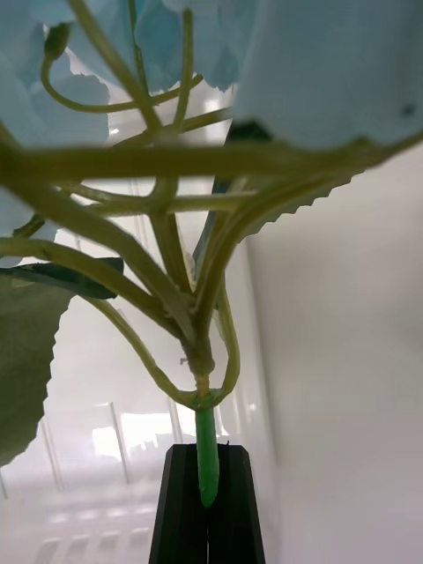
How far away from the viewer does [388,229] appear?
26.2 centimetres

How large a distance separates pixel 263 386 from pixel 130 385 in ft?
0.352

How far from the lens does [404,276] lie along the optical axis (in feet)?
0.878

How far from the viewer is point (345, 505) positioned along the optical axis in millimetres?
299

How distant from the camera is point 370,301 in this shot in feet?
0.891

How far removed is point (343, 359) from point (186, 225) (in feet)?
0.541

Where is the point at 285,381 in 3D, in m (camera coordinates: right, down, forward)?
(0.063, 0.081, 0.283)

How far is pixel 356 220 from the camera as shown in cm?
26.2

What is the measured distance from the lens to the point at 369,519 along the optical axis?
0.985 feet

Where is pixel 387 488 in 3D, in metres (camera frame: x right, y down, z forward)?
(0.154, 0.179, 0.296)

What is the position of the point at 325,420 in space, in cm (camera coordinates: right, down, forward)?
(9.7, 11.6, 28.7)

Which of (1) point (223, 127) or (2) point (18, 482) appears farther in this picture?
(2) point (18, 482)

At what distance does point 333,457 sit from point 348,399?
54 millimetres

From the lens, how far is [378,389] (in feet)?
0.926

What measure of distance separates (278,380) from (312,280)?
86 mm

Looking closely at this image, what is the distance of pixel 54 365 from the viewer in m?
0.275

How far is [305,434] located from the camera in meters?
0.290

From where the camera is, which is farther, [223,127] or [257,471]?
[257,471]

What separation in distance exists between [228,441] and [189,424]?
0.116 ft

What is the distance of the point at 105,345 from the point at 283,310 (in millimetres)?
143
